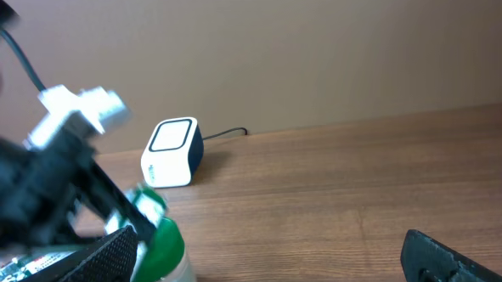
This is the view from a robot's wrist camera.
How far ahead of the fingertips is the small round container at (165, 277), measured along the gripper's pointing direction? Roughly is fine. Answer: approximately 9 centimetres
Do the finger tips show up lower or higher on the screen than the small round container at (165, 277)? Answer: higher
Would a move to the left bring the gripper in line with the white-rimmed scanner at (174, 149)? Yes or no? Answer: yes
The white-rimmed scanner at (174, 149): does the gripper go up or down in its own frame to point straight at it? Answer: down
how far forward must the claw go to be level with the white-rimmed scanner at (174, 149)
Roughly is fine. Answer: approximately 36 centimetres
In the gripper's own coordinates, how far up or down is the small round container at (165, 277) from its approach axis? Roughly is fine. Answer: down: 14 centimetres
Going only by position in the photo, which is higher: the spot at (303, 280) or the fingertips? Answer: the fingertips
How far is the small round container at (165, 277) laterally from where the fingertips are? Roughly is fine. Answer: left: 9 centimetres
